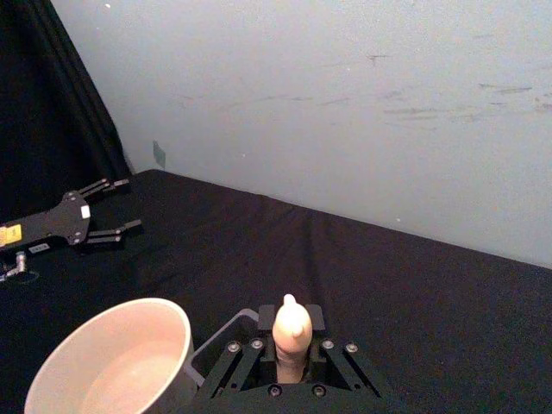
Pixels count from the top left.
<question>Please estimate how far the point at (416, 323) lies from the cup near (112, 362). Answer in cm.</question>
<answer>29.4 cm</answer>
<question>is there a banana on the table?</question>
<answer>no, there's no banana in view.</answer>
<question>Length of the straight line joining the point at (127, 305) and the point at (105, 288)? Answer in cm.</question>
<answer>18.2 cm</answer>
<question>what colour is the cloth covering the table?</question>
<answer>black</answer>
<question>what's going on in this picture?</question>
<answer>a black gripper is at the bottom with a pale, rounded object between its jaws, next to a cup with a handle, and another robot gripper rests on a dark cloth by a plain wall.</answer>
